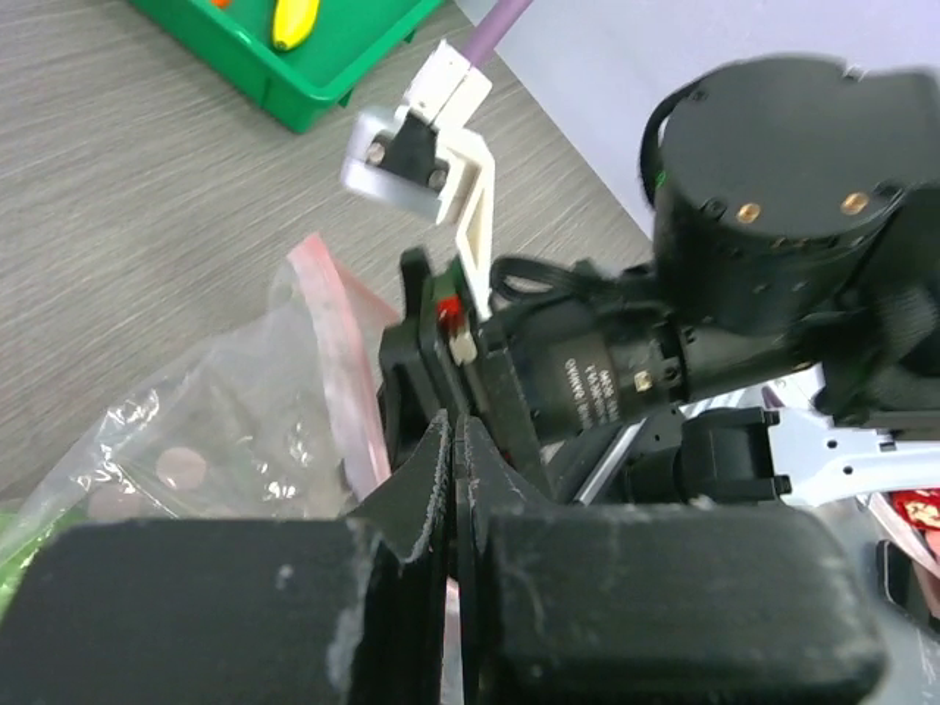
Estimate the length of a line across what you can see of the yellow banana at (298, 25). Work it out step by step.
True size: about 3.5 cm
Endpoints: (273, 25), (313, 25)
Size in pixels = 313 - 273 = 40 px
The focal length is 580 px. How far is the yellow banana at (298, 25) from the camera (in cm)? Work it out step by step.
Distance = focal length * true size / size in pixels = 580 * 3.5 / 40 = 50.8 cm
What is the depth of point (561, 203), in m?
0.613
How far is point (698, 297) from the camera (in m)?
0.172
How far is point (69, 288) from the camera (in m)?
0.358
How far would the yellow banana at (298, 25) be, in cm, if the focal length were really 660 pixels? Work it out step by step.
Distance = focal length * true size / size in pixels = 660 * 3.5 / 40 = 57.8 cm
